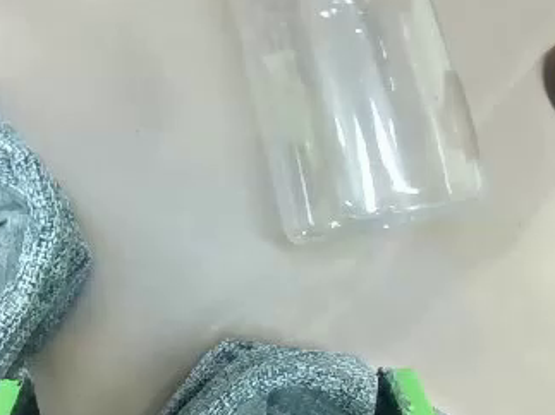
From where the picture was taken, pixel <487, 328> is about 30 centimetres away.
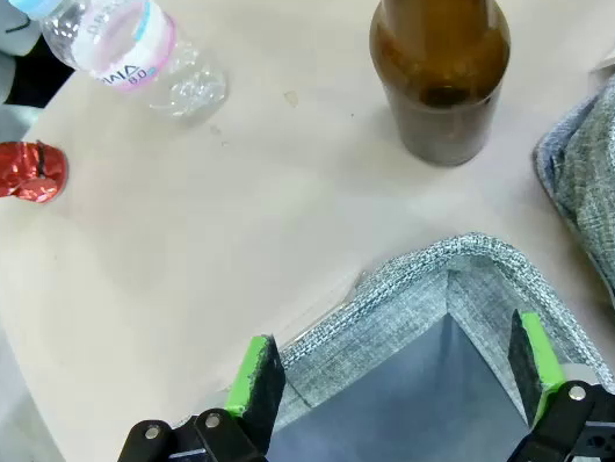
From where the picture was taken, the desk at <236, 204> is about 28 centimetres away.
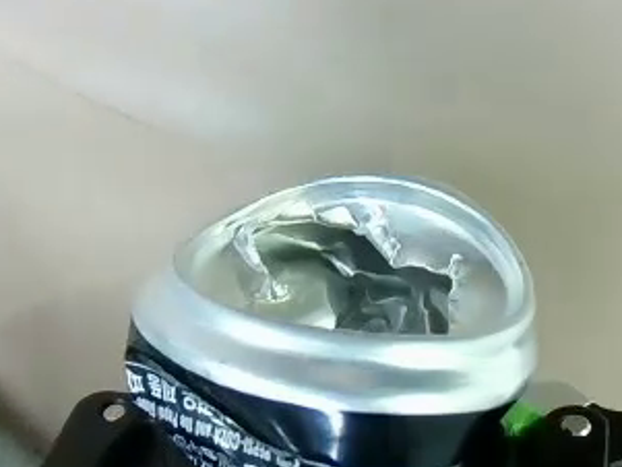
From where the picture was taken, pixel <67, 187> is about 21 centimetres away.
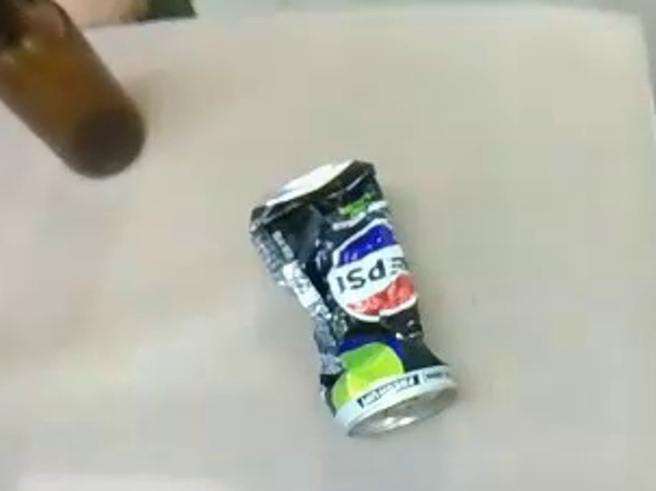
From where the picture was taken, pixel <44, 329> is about 42 centimetres away.
